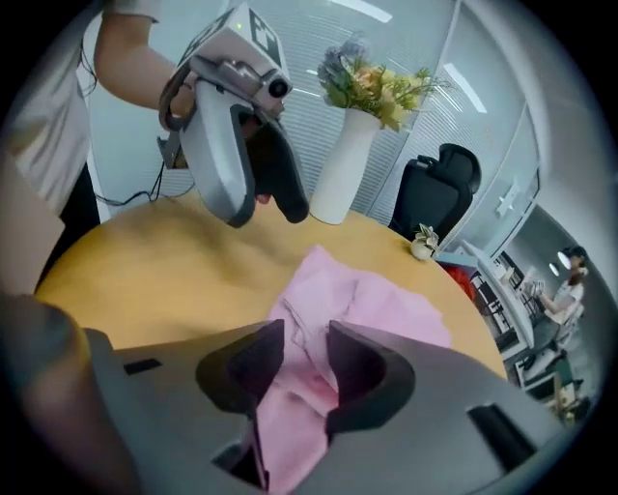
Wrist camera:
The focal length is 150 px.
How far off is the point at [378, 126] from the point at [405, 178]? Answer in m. 0.624 m
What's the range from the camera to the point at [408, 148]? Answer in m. 0.618 m
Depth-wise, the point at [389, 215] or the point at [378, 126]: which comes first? the point at [378, 126]
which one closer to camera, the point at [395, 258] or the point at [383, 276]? the point at [383, 276]
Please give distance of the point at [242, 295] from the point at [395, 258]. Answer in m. 0.327 m
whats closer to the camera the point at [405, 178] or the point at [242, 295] the point at [242, 295]
